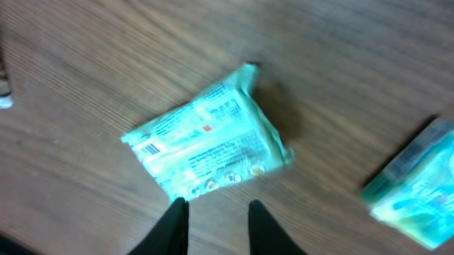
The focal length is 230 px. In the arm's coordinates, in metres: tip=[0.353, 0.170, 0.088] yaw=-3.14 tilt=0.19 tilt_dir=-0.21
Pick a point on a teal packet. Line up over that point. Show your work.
Teal packet: pixel (207, 146)
Spot straight below the gripper: (243, 142)
Offset right in the image ≈ -0.026 m
Offset up in the image ≈ -0.006 m
Image right, in the arm's axes = (cos(yaw), sin(yaw)) = (cos(-3.14), sin(-3.14)) = (-1.000, -0.002)
Image up, in the arm's axes = (-sin(yaw), cos(yaw)) = (0.002, -1.000)
Move = offset right × image right + offset up × image up = -0.026 × (-1.000, -0.002) + (-0.006) × (0.002, -1.000) = (0.026, 0.006) m
Target = tip + move = (0.353, 0.170) + (0.026, 0.006) = (0.379, 0.176) m
Distance to move = √(0.026² + 0.006²) = 0.027 m
Lined up before the move (within 0.02 m)? 0.027 ≥ 0.02, so no
